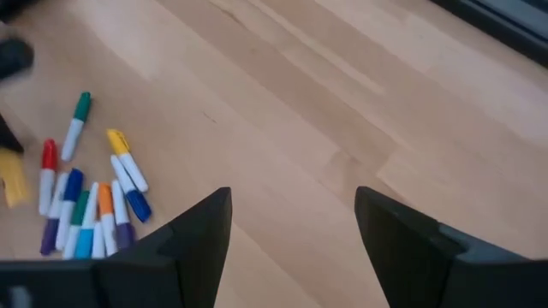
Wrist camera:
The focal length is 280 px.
[request] Starting at the middle of the photo, does the path to the blue cap at 74,180 head away from or towards the right border?
[reply] away from
[request] Sweeping your eyes across from the right edge, would the green-capped marker at 77,218 be seen after or before the midpoint?
[reply] after
